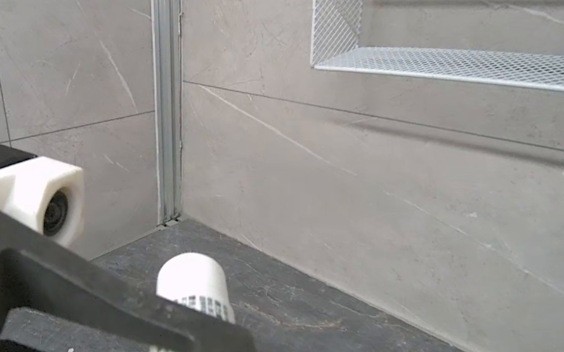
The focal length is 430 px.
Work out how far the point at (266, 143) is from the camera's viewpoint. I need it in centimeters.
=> 67.6 centimeters
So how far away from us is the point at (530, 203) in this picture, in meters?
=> 0.496 meters
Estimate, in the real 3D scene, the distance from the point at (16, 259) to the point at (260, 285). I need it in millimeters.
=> 528 millimeters
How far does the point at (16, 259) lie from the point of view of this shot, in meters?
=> 0.090 meters
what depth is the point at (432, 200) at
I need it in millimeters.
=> 550 millimeters
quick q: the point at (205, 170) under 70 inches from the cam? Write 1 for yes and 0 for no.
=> 1
